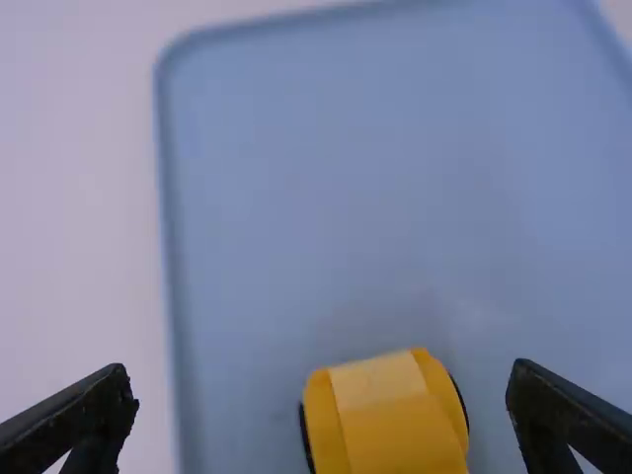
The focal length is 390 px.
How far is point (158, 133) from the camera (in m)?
0.221
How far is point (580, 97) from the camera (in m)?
0.220
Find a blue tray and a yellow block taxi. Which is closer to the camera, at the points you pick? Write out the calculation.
Blue tray: at (286, 188), depth ~ 20.5 cm
Yellow block taxi: at (396, 420), depth ~ 12.6 cm
Comparison: 12.6 < 20.5
Answer: yellow block taxi
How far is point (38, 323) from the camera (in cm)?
18.6
